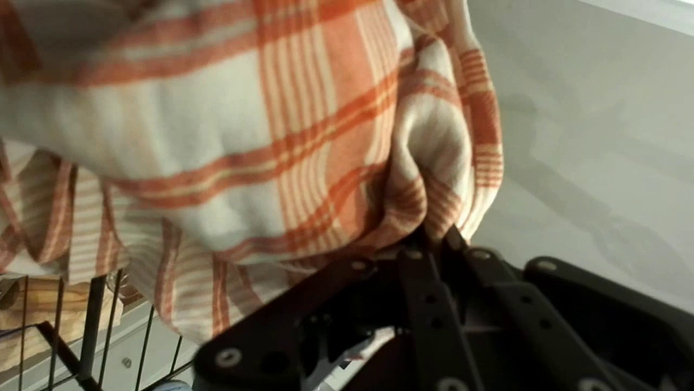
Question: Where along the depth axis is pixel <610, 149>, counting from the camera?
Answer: The camera is 179 centimeters from pixel <610, 149>.

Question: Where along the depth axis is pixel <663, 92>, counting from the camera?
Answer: The camera is 158 centimeters from pixel <663, 92>.

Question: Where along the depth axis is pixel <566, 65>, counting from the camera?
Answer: The camera is 176 centimeters from pixel <566, 65>.

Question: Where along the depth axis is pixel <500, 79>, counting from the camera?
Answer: The camera is 196 centimeters from pixel <500, 79>.

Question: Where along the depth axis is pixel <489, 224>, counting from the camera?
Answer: The camera is 229 centimeters from pixel <489, 224>.

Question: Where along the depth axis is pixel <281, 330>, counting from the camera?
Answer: The camera is 9 centimeters from pixel <281, 330>.

